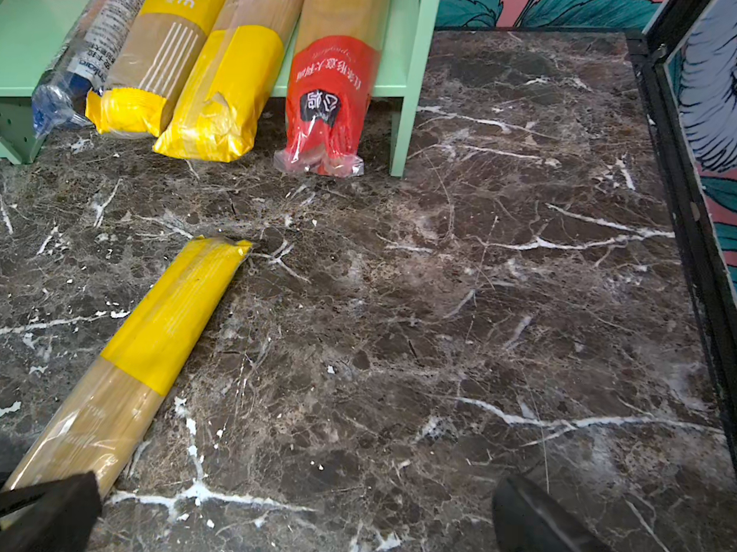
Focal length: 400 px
Question: Compared with the spot at (339, 148), is the spot at (5, 45) closer to the camera? Write 1 for yes and 0 for no.
Answer: 0

Question: What distance separates the spot at (467, 439) from the camera? Tell me briefly.
Answer: Approximately 361 mm.

Question: which one closer to camera, the spot at (619, 539) or the spot at (392, 203)? Tell me briefly.
Answer: Pretty sure it's the spot at (619, 539).

Question: Compute the depth of the spot at (198, 28) in camera coordinates. Tell me briefly.
Answer: Its depth is about 356 mm.

Question: dist the spot at (456, 338) to the spot at (198, 28)? Tell me briefly.
Answer: They're about 373 mm apart.

Question: How far is the spot at (456, 338) from me, looking through this camera? Tell me briefly.
Answer: Depth: 399 mm.

Question: how far between the spot at (339, 148) and the spot at (392, 203)
Tell me briefly.
Answer: It's about 164 mm.

